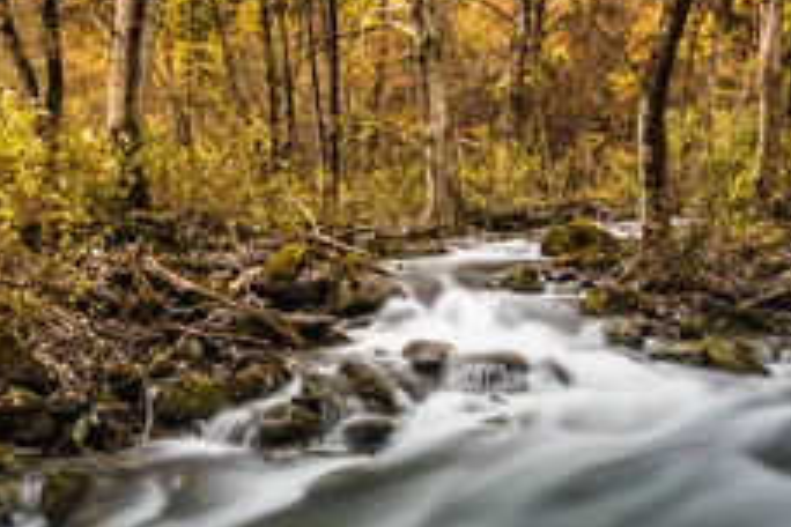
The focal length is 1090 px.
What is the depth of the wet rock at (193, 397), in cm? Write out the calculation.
Edge pixels: (150, 401), (227, 401)
Physical size ≈ 38.2 cm
Apparent size = 227 - 150 = 77 px
Distance from the camera = focal length * physical size / apparent size = 1090 * 38.2 / 77 = 540.8 cm
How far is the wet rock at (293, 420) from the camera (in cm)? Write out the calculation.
Edge pixels: (255, 430), (324, 430)
Physical size ≈ 34.3 cm
Apparent size = 324 - 255 = 69 px
Distance from the camera = focal length * physical size / apparent size = 1090 * 34.3 / 69 = 541.8 cm
